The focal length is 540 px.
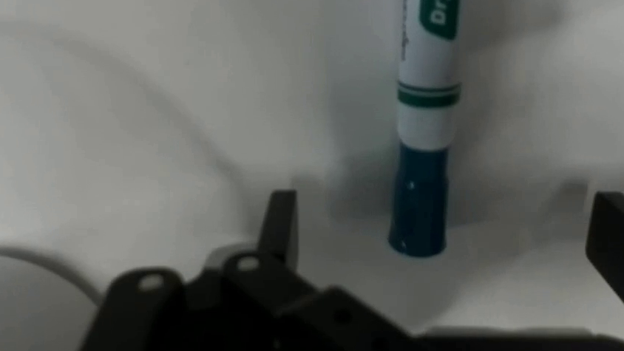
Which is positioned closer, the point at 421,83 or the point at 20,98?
the point at 421,83

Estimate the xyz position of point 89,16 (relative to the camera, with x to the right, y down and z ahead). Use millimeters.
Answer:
(-58, -42, 143)

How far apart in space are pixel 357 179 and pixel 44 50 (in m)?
0.093

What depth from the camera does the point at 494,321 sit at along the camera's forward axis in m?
0.184

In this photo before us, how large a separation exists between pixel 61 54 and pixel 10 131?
0.097 feet

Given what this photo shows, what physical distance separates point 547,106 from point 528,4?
29 mm

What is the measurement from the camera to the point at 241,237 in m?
0.172

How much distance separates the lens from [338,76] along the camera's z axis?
147mm

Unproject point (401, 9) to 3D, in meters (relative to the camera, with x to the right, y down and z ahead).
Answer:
(0.023, -0.043, 0.138)

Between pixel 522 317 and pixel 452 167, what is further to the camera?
pixel 522 317

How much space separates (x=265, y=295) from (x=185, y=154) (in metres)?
0.067

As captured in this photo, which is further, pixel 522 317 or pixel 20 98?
pixel 522 317

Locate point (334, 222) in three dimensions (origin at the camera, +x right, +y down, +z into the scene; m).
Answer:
(0.007, 0.015, 0.168)

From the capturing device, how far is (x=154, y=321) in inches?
3.91

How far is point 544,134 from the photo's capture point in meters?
0.151

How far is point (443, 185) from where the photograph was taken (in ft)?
0.476

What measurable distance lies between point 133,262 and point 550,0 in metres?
0.145

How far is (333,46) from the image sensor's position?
143 millimetres

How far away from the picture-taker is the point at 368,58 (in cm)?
14.4

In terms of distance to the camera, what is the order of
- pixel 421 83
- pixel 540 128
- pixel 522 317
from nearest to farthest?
pixel 421 83 → pixel 540 128 → pixel 522 317

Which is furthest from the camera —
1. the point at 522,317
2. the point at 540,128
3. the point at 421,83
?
the point at 522,317

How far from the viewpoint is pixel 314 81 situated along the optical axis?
0.148m
